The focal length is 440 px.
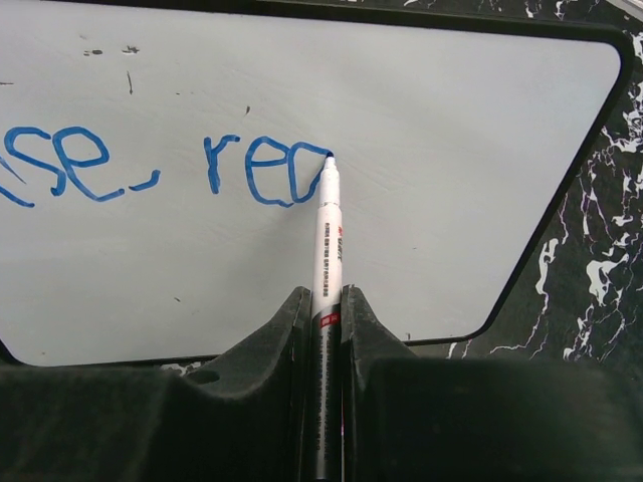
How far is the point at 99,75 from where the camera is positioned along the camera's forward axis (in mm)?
156

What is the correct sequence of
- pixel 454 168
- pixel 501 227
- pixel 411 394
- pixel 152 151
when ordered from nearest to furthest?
pixel 411 394 < pixel 152 151 < pixel 454 168 < pixel 501 227

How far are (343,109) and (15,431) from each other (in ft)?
0.52

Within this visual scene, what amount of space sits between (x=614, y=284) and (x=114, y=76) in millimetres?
400

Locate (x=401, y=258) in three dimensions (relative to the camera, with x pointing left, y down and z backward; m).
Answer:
(-0.044, 0.010, -0.237)

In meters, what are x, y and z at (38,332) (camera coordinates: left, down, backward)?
(0.152, 0.050, -0.242)

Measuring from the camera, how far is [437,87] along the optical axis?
0.17m

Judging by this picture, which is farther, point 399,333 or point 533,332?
point 533,332

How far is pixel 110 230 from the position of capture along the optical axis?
0.20m

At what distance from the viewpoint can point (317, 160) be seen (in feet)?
0.62

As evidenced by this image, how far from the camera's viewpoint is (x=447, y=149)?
0.19 meters

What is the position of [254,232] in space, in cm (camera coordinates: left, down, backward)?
(3.2, -0.4, -21.2)

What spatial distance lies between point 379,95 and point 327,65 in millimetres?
24

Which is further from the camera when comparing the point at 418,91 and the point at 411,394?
the point at 418,91

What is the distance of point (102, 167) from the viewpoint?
18.0 centimetres

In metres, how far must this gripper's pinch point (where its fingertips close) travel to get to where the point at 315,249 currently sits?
0.02

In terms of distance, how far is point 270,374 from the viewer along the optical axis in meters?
0.08

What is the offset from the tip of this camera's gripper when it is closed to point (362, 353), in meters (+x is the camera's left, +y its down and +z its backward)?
(-0.006, 0.003, 0.063)

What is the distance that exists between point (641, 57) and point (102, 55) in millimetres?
501

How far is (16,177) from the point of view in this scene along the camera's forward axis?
178mm

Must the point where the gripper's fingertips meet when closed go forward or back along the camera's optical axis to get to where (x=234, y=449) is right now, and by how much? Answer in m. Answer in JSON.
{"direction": "back", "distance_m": 0.095}

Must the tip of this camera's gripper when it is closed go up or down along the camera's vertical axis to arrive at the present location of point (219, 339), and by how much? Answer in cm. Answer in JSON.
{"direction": "down", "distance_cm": 4.1}

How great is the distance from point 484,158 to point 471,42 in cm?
5.5

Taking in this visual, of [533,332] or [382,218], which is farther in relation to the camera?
[533,332]

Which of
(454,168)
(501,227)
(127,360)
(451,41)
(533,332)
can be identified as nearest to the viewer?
(451,41)

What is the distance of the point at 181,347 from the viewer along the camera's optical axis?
0.876ft

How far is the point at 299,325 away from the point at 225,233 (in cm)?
10.9
